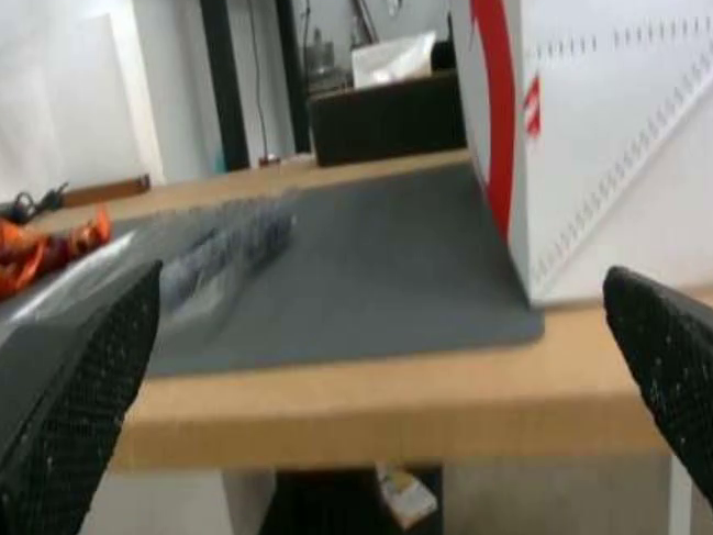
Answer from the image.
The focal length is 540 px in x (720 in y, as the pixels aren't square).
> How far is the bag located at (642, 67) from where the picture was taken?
248 mm
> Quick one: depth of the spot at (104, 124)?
912 mm
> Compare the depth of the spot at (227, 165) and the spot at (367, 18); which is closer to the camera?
the spot at (227, 165)
